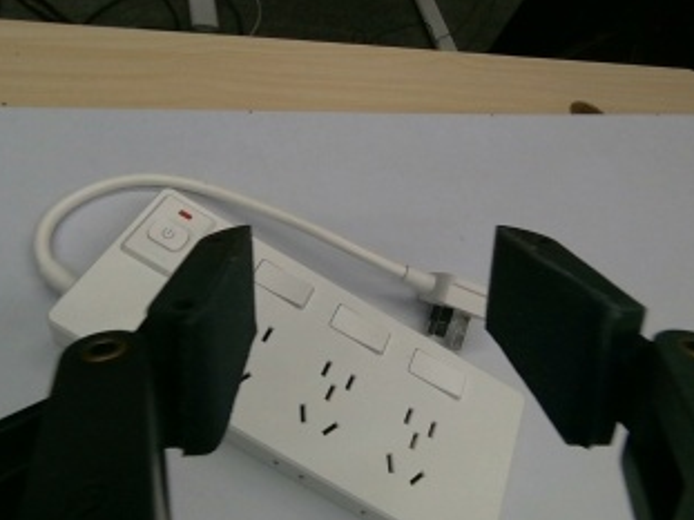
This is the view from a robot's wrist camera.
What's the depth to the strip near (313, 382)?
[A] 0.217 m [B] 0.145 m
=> [A] 0.217 m
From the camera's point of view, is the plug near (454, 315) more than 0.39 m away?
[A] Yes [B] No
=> [B] No
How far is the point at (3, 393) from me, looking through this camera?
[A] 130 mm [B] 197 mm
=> [B] 197 mm
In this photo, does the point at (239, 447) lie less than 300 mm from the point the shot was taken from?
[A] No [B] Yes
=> [B] Yes
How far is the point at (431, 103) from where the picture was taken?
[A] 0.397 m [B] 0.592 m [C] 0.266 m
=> [A] 0.397 m
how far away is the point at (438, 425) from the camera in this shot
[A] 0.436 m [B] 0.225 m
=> [B] 0.225 m
